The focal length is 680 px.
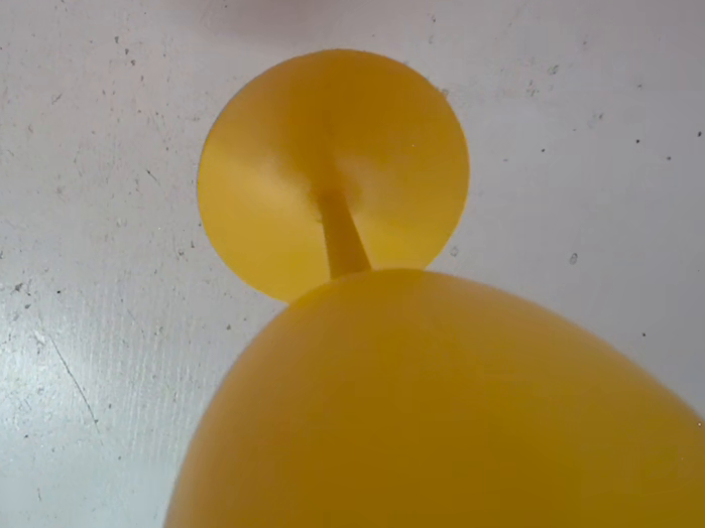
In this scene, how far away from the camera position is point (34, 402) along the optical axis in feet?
0.949

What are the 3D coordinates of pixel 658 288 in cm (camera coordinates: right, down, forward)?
(16.4, 1.0, 46.8)

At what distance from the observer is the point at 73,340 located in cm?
29.0

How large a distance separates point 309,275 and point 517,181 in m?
0.213

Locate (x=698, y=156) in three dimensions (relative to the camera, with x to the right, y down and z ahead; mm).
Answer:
(180, -59, 451)

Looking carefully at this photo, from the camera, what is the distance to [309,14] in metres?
0.304

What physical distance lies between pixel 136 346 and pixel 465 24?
211mm

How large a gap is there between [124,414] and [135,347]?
3.3 cm

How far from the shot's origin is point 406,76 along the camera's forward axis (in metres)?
0.186

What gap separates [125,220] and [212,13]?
0.303 ft

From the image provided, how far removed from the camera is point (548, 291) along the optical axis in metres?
0.426

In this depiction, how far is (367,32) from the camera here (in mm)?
321

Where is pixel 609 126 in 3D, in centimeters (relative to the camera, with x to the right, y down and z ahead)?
(12.6, -7.0, 41.2)

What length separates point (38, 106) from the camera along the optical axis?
25.2cm

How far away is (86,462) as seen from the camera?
312mm

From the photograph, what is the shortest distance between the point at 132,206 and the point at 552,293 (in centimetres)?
24.5

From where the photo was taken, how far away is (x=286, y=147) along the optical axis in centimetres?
18.6

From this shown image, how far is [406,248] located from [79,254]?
0.150m
